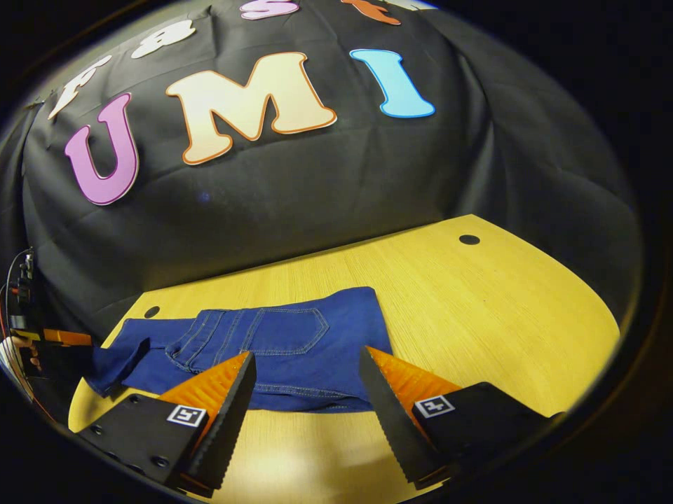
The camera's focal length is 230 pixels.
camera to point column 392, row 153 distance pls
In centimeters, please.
around 50.2 cm
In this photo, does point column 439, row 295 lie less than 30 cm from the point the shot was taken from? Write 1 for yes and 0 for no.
0
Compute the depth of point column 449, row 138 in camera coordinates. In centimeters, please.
around 51.0 cm
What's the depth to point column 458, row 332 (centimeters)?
around 27.9 cm
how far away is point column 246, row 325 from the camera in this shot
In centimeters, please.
around 34.8 cm
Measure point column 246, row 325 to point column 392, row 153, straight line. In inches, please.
around 21.4 in
